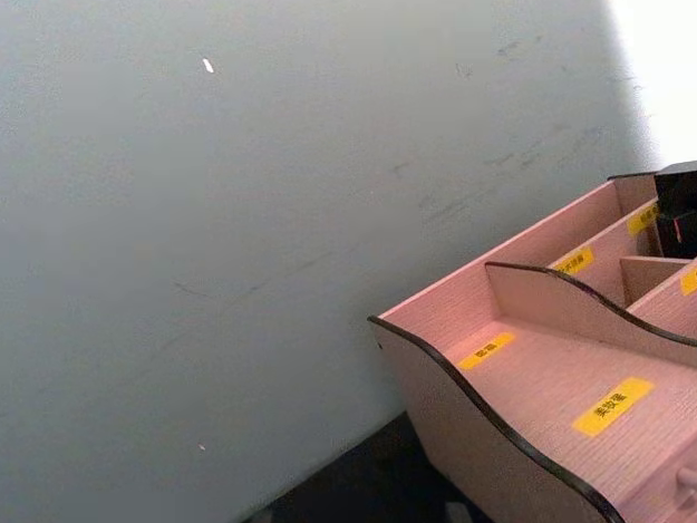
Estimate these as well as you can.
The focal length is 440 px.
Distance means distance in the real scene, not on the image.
### how far the spot at pixel x=380, y=487 from the spot at pixel x=542, y=38
Round it.
46 centimeters

### Let me know the depth of the spot at pixel x=380, y=487. Round it.
39 centimeters

### Please report the distance between the lens and the spot at pixel x=395, y=132. Round it.
39 centimeters

